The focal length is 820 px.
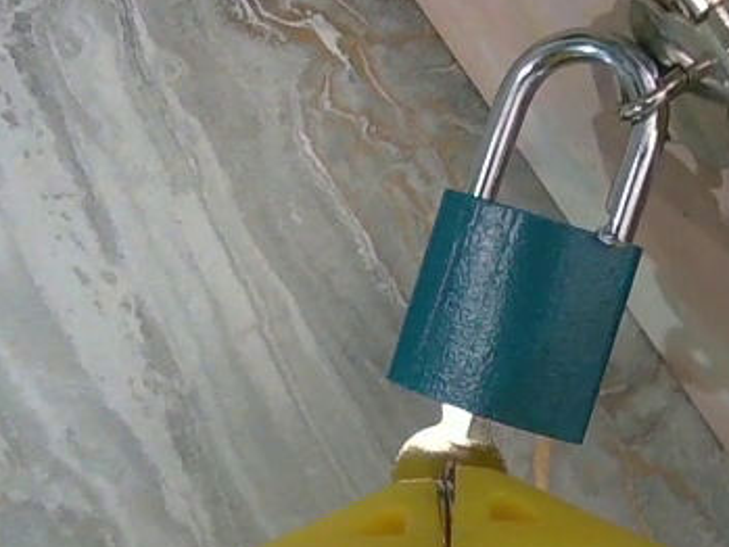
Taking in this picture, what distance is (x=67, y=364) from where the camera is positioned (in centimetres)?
12.8

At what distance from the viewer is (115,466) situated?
126 millimetres

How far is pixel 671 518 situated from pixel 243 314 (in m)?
0.079

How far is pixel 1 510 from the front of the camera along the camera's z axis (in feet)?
0.405

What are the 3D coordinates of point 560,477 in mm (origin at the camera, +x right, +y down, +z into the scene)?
(33, 34, 135)

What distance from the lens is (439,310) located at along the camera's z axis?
0.291ft

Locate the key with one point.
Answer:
(450,447)

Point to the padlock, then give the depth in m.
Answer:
(516, 314), 0.086 m

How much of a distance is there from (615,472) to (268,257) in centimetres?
6.8

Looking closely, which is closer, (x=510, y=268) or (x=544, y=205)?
(x=510, y=268)

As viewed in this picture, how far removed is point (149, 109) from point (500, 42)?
58 mm

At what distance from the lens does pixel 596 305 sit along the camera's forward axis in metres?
0.086

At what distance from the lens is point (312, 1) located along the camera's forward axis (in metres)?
0.142

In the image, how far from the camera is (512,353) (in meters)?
0.087

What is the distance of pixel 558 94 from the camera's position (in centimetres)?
11.8

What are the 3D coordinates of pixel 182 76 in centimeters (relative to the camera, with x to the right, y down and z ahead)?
(-3.0, -3.3, 13.7)
